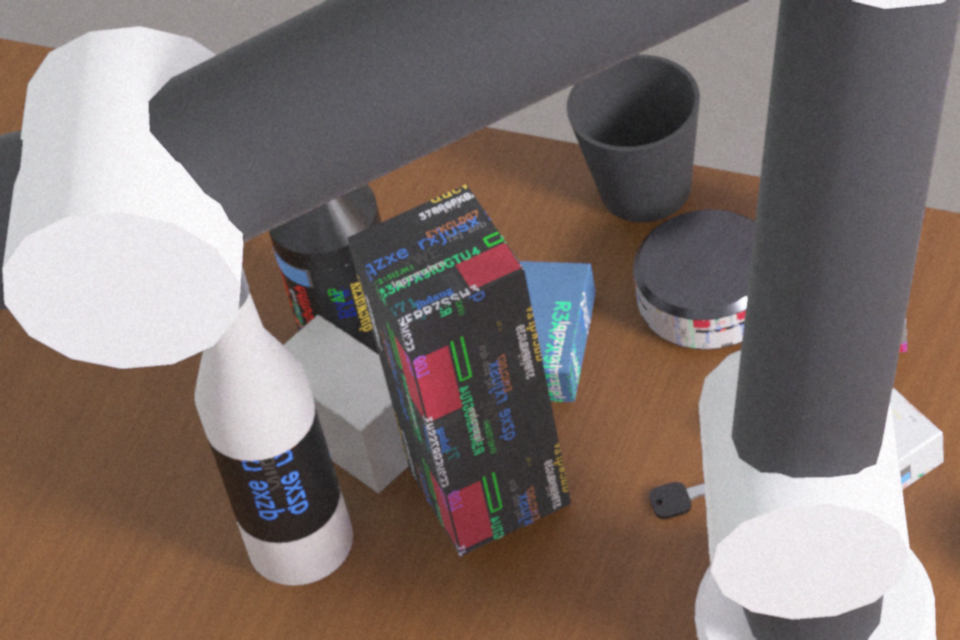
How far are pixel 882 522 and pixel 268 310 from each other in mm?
502

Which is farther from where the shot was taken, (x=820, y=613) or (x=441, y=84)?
(x=820, y=613)

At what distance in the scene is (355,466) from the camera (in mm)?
1608

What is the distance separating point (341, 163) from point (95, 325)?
0.122 m

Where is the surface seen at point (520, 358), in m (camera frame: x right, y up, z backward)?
(0.021, -0.020, -1.480)

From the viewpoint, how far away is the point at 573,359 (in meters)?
1.623

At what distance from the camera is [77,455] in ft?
5.447

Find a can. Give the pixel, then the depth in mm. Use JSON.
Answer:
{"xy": [696, 278], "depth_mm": 1633}

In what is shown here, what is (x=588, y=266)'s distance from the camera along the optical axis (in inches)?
65.38

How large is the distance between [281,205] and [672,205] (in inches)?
24.09

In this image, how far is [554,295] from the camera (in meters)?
1.650

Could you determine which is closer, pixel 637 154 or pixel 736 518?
pixel 736 518

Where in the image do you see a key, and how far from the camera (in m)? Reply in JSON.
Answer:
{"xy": [674, 499], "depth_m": 1.573}

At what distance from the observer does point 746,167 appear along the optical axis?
2.671 meters

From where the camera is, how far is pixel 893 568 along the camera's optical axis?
4.479 ft

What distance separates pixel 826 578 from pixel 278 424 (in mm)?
300

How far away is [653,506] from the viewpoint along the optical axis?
5.159 ft

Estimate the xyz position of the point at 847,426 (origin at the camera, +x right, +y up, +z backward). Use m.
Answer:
(0.170, -0.049, -1.309)

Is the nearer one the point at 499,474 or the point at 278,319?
the point at 499,474
